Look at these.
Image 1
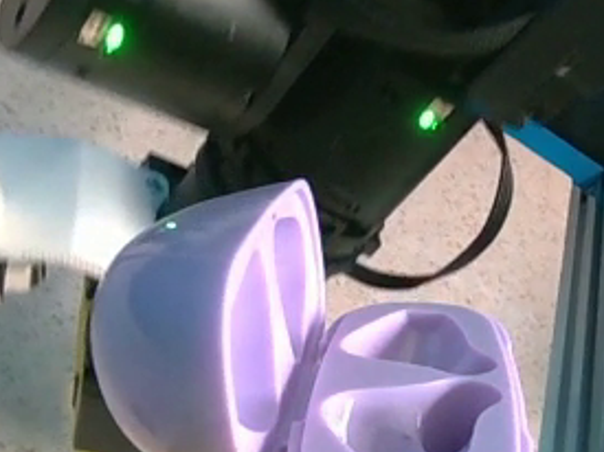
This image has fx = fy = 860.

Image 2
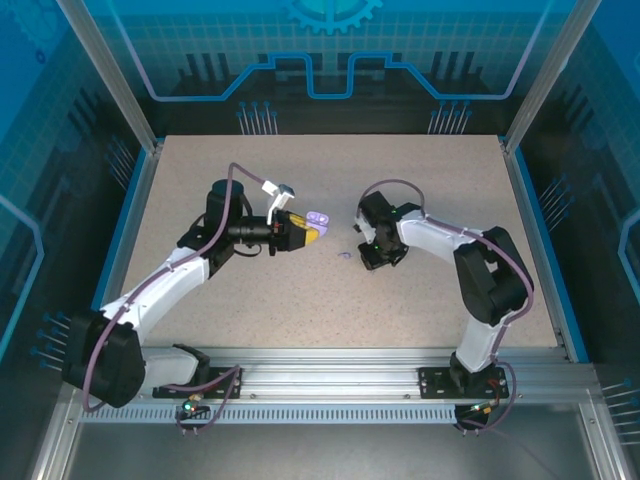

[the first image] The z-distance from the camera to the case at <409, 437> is 7.7 centimeters.
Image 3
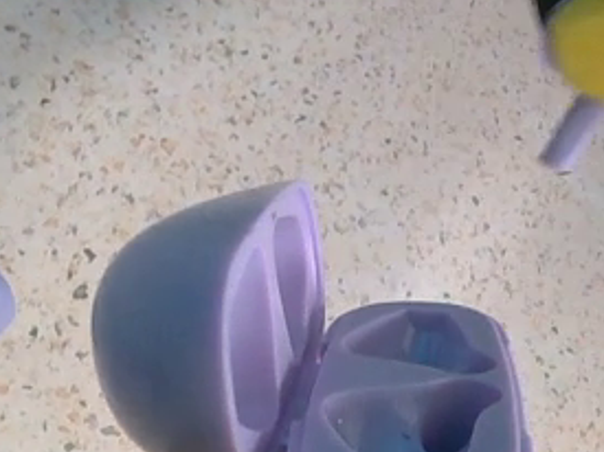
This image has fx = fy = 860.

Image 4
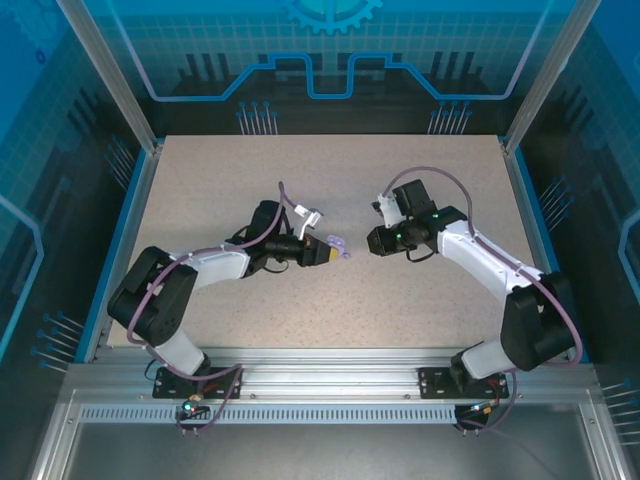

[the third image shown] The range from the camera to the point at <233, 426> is 7.0 centimeters.
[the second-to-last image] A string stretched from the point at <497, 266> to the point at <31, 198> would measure 16.9 centimeters.
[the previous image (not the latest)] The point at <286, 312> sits 8.7 centimeters from the camera.
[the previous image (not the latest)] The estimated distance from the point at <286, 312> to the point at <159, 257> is 1.6 centimeters.
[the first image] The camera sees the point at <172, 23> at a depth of 19.2 centimeters.
